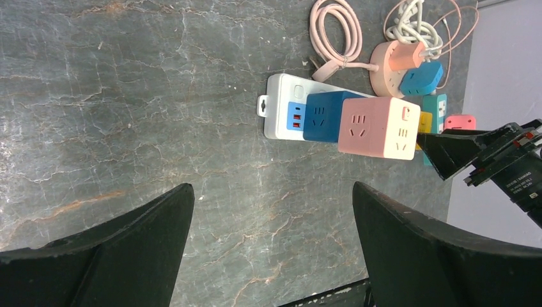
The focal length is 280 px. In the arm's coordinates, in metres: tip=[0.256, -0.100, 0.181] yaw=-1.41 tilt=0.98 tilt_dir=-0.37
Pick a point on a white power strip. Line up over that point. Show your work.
White power strip: pixel (290, 87)
Going straight down, the gripper lands at: (171, 162)
Offset right in the picture ≈ 0.134 m
Offset up in the picture ≈ 0.084 m
Picture right, in the arm's axes = (cos(yaw), sin(yaw)) = (cos(-1.41), sin(-1.41)) = (0.160, -0.987)
Picture up, in the arm's axes = (-sin(yaw), cos(yaw)) = (0.987, 0.160)
Move = offset right × picture right + offset up × picture up = 0.134 × (0.160, -0.987) + 0.084 × (0.987, 0.160) = (0.104, -0.119) m
Goal = tip + move = (0.256, -0.100) + (0.104, -0.119) = (0.360, -0.219) m
Length of the move = √(0.104² + (-0.119)²) = 0.158 m
Lined up before the move (within 0.02 m)? 0.158 ≥ 0.02, so no
